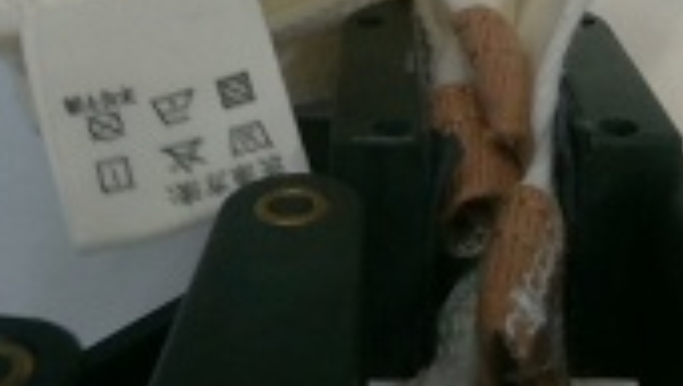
From the camera's viewpoint, the farther of the point at <214, 2> and the point at <6, 351> is the point at <214, 2>.
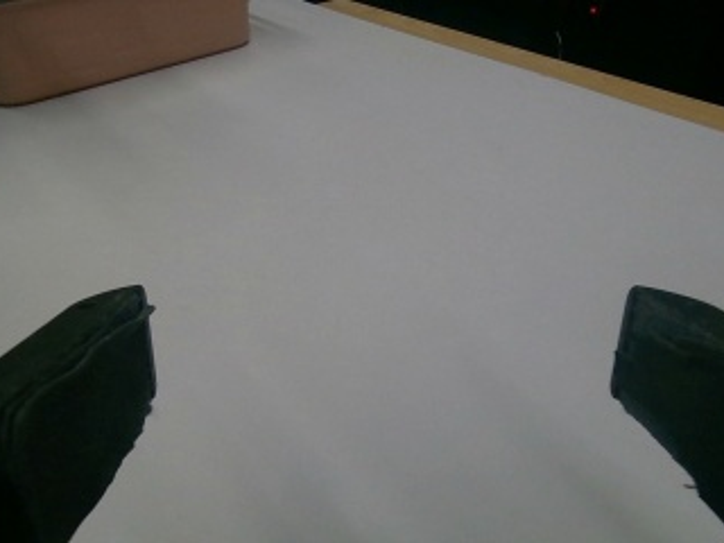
From the camera's viewpoint, the farther of the point at <265, 381> and the point at <464, 299> is the point at <464, 299>.
